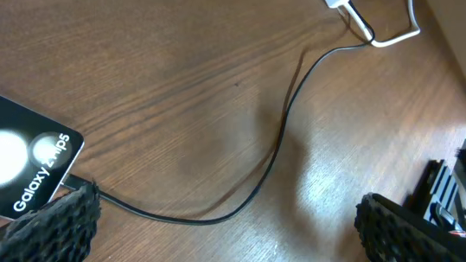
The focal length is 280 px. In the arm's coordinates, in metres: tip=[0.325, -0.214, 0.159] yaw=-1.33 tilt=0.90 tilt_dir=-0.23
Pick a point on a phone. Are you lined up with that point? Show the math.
Phone: pixel (19, 149)
Where the gripper would land, going straight down: (130, 201)
Offset right in the picture ~ -0.084 m
Offset up in the picture ~ 0.035 m
Picture right, in the arm's axes = (cos(yaw), sin(yaw)) = (cos(-1.33), sin(-1.33)) = (0.238, -0.971)
Picture up, in the arm's axes = (-sin(yaw), cos(yaw)) = (0.971, 0.238)
Move = offset right * picture right + offset up * picture up = -0.084 * (0.238, -0.971) + 0.035 * (0.971, 0.238) = (0.014, 0.090) m
New position = tip + move = (0.325, -0.214) + (0.014, 0.090) = (0.339, -0.124) m
Length of the move = sqrt(0.014**2 + 0.090**2) = 0.091 m
Lined up (within 0.02 m)? 0.091 >= 0.02, so no
